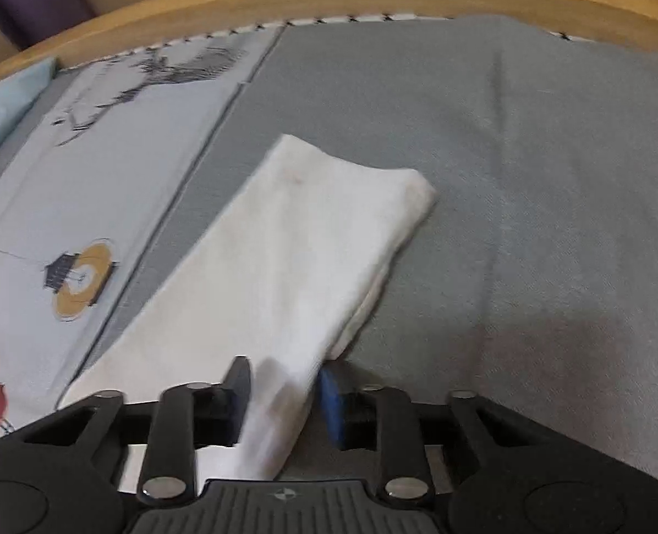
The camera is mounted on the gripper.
From the lens, the white garment at (306,245) is about 20.5 cm away.
The grey blanket at (537,178) sits 19.9 cm from the camera.
Between the spot at (156,53) and the spot at (596,408), the one more in the foreground is the spot at (596,408).
The picture puts the spot at (478,141) at a depth of 22.3 cm.
The straight-line distance between the grey blanket at (537,178) and the white garment at (306,245) is 13.0 cm.
The nearer to the camera, of the spot at (168,227) and the spot at (100,113), is the spot at (168,227).
From the lens, the spot at (147,162) is about 28.9 cm away.
